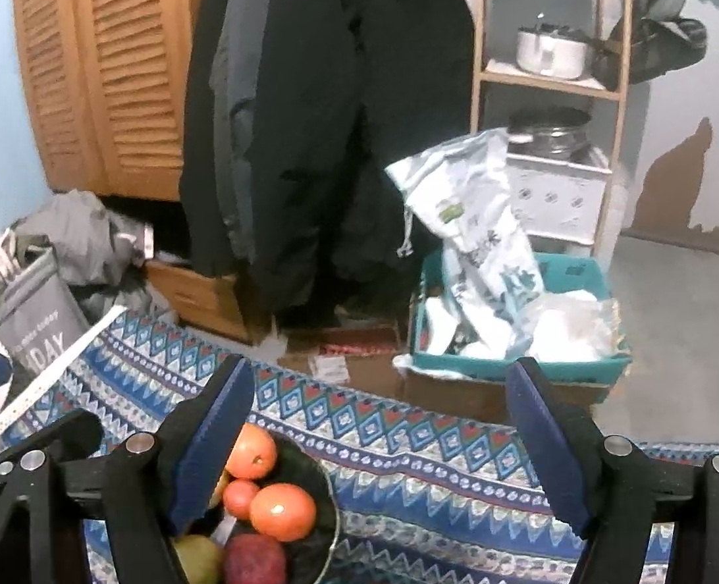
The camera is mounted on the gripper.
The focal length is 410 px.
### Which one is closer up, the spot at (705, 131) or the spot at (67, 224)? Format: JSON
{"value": "spot at (67, 224)"}

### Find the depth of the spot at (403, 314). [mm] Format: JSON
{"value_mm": 943}

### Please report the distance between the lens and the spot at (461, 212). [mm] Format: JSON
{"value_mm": 567}

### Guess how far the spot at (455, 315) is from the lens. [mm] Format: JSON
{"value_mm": 670}

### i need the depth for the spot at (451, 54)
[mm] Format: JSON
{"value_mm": 680}

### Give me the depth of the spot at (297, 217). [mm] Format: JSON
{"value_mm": 640}

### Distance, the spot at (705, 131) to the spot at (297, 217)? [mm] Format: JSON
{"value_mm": 1586}

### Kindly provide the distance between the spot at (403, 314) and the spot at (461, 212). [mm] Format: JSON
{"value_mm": 414}

